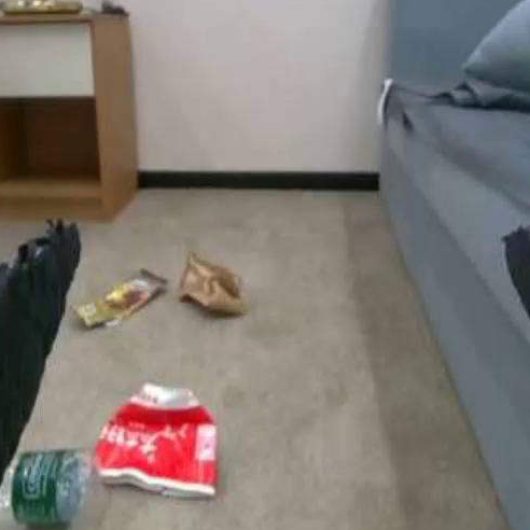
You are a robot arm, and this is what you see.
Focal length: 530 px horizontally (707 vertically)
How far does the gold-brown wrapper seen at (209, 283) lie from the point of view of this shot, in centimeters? It's 103.3 centimeters away.
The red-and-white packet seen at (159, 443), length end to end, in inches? Roughly 6.0 inches.
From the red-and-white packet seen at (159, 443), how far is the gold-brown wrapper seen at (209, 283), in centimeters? About 38.9 centimeters, straight-line.
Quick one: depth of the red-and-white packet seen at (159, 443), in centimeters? Approximately 66.9 centimeters.
